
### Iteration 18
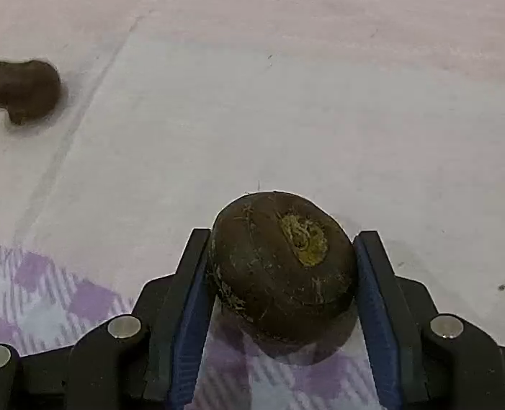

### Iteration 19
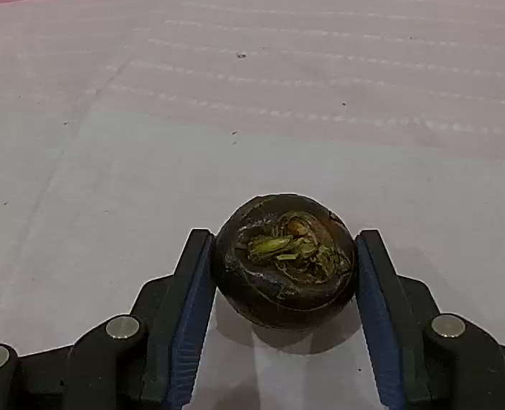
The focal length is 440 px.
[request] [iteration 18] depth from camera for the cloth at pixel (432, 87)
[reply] around 0.161 m
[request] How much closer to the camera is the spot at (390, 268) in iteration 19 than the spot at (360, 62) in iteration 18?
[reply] 0.075 m

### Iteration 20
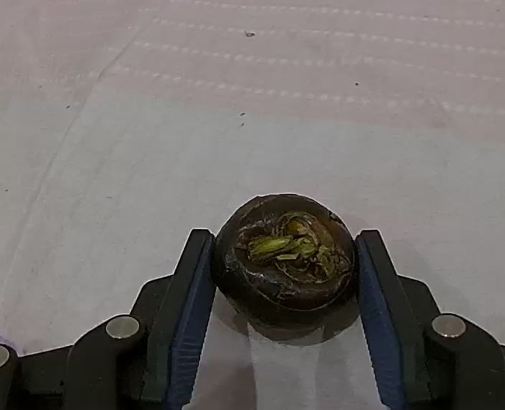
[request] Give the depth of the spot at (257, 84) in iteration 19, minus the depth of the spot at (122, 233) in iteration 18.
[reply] 0.045 m

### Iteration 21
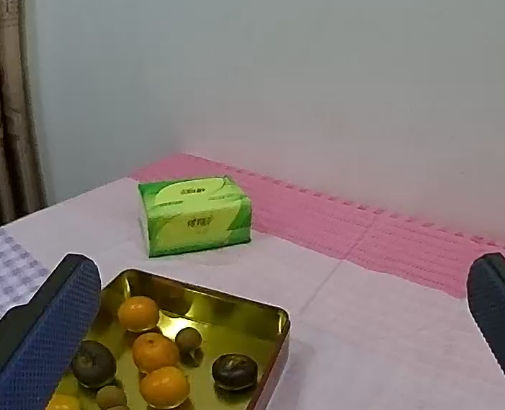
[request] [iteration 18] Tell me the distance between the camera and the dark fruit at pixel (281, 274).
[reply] around 0.102 m
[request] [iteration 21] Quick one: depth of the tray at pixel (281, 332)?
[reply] around 0.367 m
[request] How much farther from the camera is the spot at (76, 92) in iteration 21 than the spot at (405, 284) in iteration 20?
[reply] 0.936 m
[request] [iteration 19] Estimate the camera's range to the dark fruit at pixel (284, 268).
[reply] around 0.107 m
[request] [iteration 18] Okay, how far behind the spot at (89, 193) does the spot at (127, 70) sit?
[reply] around 0.037 m
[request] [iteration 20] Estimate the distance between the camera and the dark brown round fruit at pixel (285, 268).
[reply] around 0.106 m
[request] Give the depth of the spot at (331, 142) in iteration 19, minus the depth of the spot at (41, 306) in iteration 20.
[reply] 0.023 m
